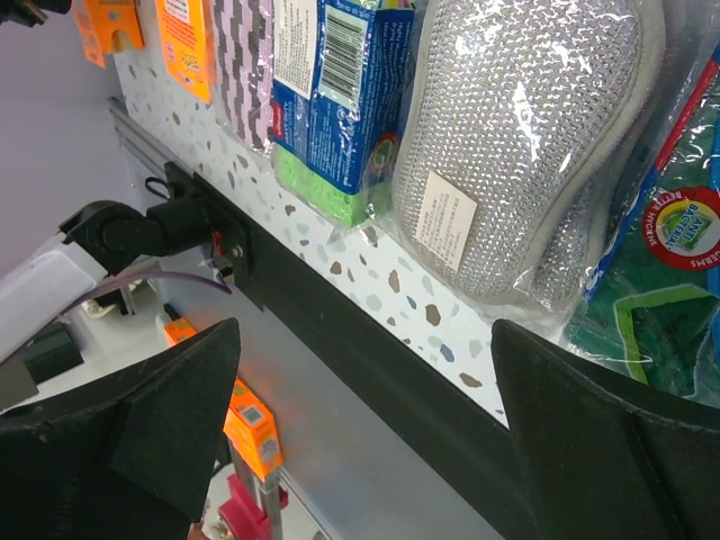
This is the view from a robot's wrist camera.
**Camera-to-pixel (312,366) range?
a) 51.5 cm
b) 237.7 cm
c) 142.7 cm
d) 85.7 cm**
a) 51.5 cm

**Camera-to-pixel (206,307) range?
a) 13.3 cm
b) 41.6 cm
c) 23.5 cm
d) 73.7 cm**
d) 73.7 cm

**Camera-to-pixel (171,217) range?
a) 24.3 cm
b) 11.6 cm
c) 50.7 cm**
c) 50.7 cm

